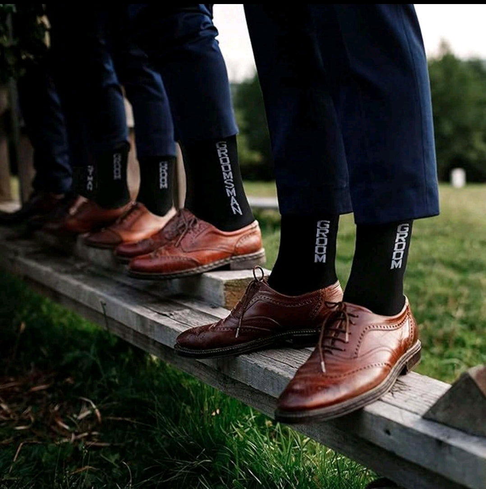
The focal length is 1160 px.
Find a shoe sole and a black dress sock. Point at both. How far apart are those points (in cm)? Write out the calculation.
Shoe sole: at (357, 401), depth ≈ 158.2 cm
Black dress sock: at (216, 184), depth ≈ 215.2 cm
Difference in the image plane ≈ 38.4 cm
Depth difference = 215.2 - 158.2 = 57.0 cm
Total distance = √(difference in the image plane² + depth difference²) = √(38.4² + 57.0²) = 68.7 cm
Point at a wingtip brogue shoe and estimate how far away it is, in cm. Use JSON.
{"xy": [262, 323], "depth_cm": 182.6}
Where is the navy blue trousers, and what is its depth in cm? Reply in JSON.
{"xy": [346, 109], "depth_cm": 166.0}
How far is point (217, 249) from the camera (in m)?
2.166
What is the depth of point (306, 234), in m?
1.836
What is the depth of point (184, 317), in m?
2.104
